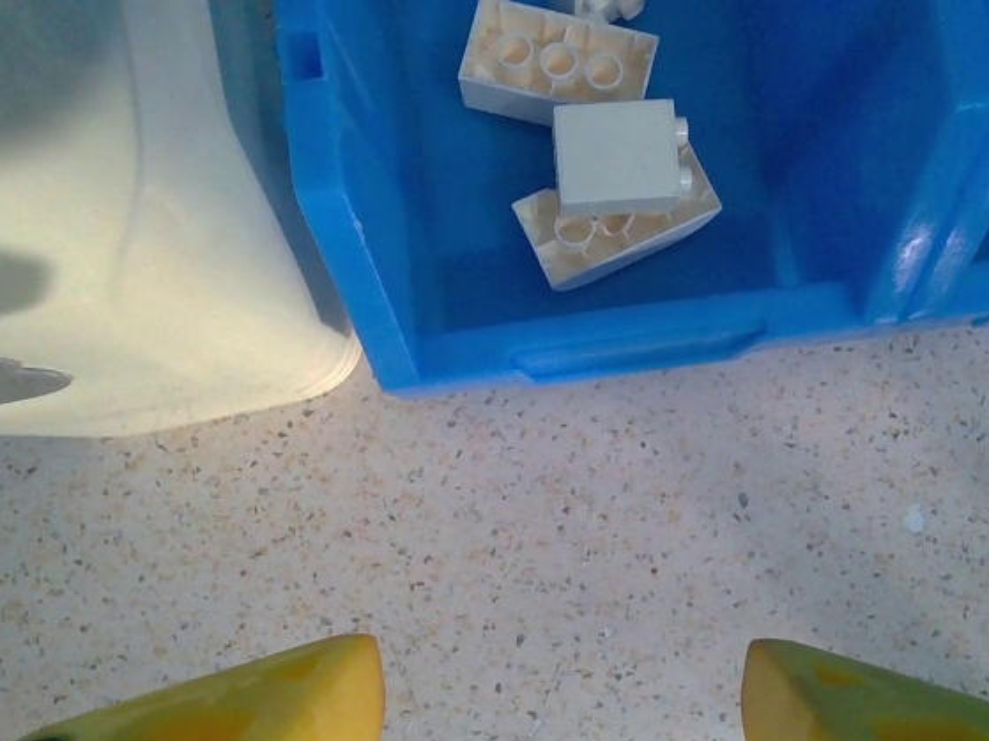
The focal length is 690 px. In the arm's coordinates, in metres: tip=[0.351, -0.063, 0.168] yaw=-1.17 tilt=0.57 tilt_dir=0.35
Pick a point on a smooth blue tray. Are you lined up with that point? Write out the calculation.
Smooth blue tray: at (570, 340)
Spot straight below the gripper: (550, 562)
Gap right in the picture ~ 0.005 m
Gap up in the picture ~ 0.068 m
Picture right, in the arm's axes = (cos(yaw), sin(yaw)) = (cos(-1.17), sin(-1.17)) = (0.390, -0.921)
Picture up, in the arm's axes = (-sin(yaw), cos(yaw)) = (0.921, 0.390)
Move = gap right * picture right + gap up * picture up = 0.005 * (0.390, -0.921) + 0.068 * (0.921, 0.390) = (0.065, 0.022) m
Target = tip + move = (0.351, -0.063) + (0.065, 0.022) = (0.416, -0.041) m
Distance to move = sqrt(0.065**2 + 0.022**2) = 0.069 m
Lined up (within 0.02 m)? 0.069 >= 0.02, so no
